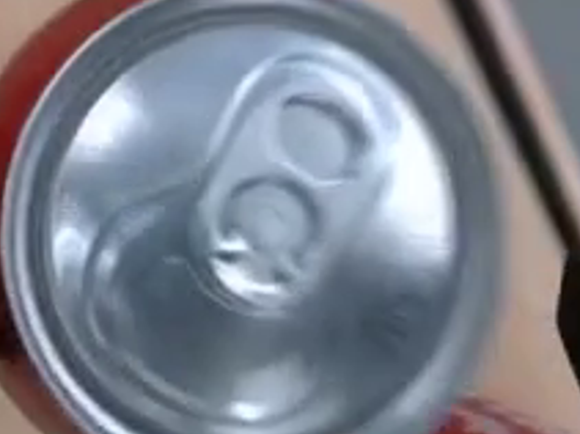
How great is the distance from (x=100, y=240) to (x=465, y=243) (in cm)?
4.5

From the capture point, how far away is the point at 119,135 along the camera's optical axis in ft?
0.327

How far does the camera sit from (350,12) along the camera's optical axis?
10.8 cm

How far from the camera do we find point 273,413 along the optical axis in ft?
0.351

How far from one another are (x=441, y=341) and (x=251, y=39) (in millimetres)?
43

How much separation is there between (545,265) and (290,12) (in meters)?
0.152

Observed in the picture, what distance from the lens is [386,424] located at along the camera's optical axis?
0.366 feet

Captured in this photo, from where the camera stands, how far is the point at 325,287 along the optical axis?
0.108 meters

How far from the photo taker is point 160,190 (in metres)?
0.102

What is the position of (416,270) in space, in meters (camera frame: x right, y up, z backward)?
(0.015, -0.006, -0.111)

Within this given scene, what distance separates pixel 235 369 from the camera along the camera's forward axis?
0.347 ft

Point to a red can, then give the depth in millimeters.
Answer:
(229, 229), 105 millimeters

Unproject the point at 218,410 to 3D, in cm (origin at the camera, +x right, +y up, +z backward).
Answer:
(-0.9, -2.2, -10.5)

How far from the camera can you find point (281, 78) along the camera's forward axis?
0.106 metres
